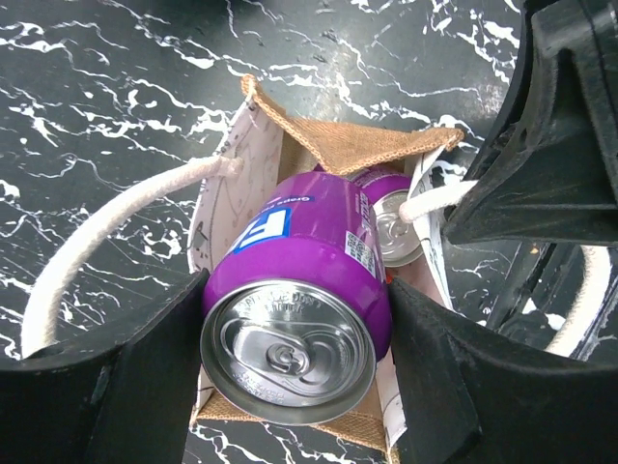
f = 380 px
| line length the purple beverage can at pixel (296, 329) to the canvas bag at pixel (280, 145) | 24.9 cm. |
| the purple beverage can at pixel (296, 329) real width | 5.8 cm. |
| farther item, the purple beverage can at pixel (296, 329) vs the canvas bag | The canvas bag. |
